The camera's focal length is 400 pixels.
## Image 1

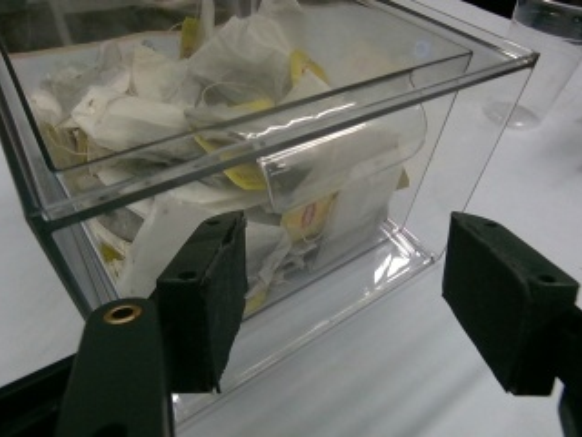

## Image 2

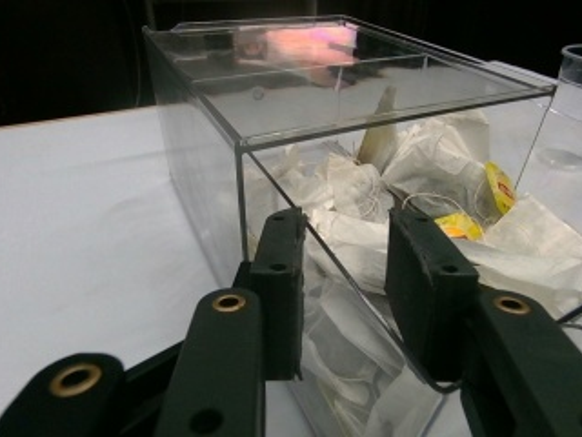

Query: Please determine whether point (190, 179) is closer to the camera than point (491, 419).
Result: No
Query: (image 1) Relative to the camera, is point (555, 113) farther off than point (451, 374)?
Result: Yes
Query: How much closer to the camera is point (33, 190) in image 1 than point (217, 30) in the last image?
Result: 20.3 centimetres
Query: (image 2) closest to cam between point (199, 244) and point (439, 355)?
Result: Point (439, 355)
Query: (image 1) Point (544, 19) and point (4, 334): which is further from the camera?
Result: Point (544, 19)
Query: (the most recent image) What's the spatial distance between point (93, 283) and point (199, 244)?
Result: 6.3 centimetres
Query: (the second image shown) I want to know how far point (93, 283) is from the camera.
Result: 22.9 centimetres
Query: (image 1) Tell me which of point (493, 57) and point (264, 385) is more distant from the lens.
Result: Point (264, 385)
